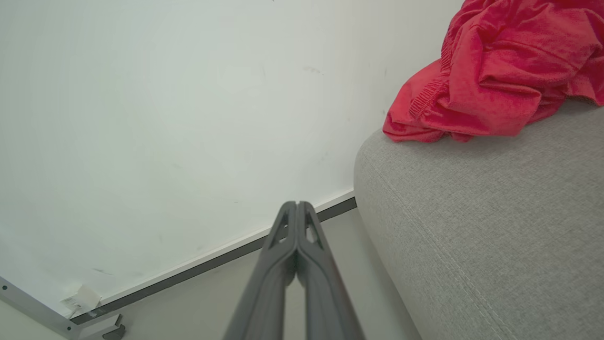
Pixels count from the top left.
Depth estimate for the clothing at x=506, y=61, please. Answer in meters. Leave out the unit. 0.24
From where this photo was taken, how far away is the spot at pixel x=296, y=39? Answer in meters. Leave out the unit. 0.60
Estimate the real-world distance between the clothing at x=506, y=61 and the spot at pixel x=233, y=7. Answer in meters. Leave out the unit. 0.51
Identify the one closer to the camera: the spot at pixel x=564, y=31 or the spot at pixel x=154, y=88. spot at pixel x=564, y=31
Of the spot at pixel x=453, y=195 and the spot at pixel x=290, y=1, which sits deeper in the scene? spot at pixel x=290, y=1
Let me check the distance from the spot at pixel x=290, y=1 to the spot at pixel x=296, y=39. Answer in meters. Leave out the unit. 0.07
